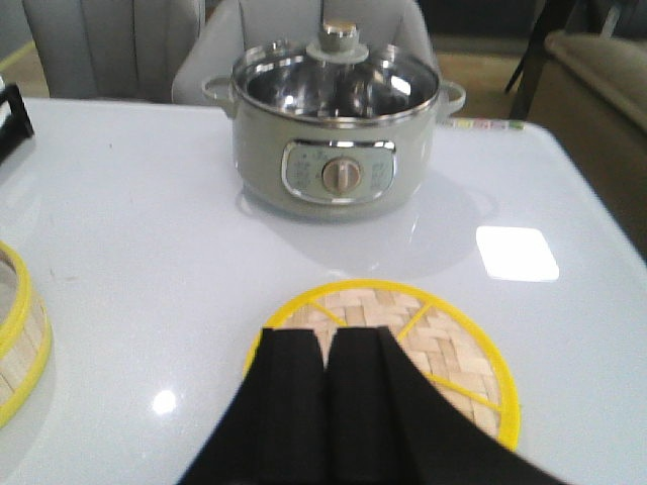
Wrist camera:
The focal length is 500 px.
What depth does the camera see the spot at pixel column 165, row 56 at? Roughly is fine.
54 in, roughly.
Of the spot at pixel column 326, row 180 and the spot at pixel column 136, row 337, which one is farther from the camera?
I think the spot at pixel column 326, row 180.
how far apart the spot at pixel column 185, row 332 and the spot at pixel column 479, row 295
Roughly is fine.
It's about 12 in.
